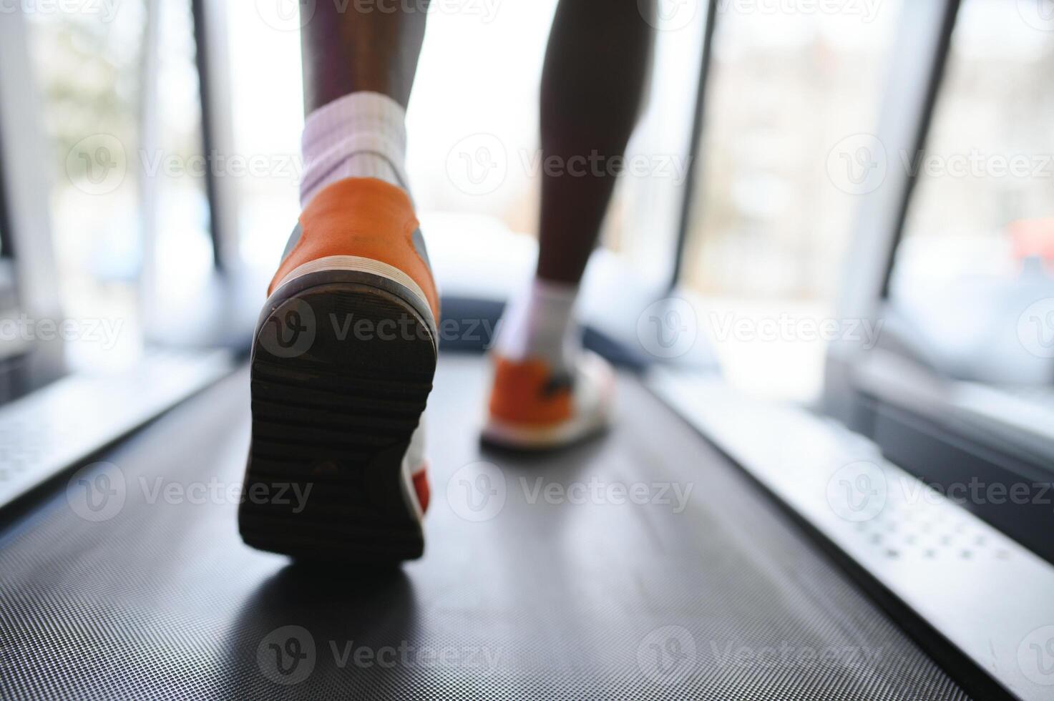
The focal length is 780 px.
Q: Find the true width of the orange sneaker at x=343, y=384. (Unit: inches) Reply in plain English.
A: The orange sneaker at x=343, y=384 has a width of 3.6 inches.
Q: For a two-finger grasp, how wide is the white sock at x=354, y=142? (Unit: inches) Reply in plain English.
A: For the white sock at x=354, y=142, the width is 2.5 inches.
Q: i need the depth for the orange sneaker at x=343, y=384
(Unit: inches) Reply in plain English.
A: Measured from the camera, the orange sneaker at x=343, y=384 is 15.3 inches away.
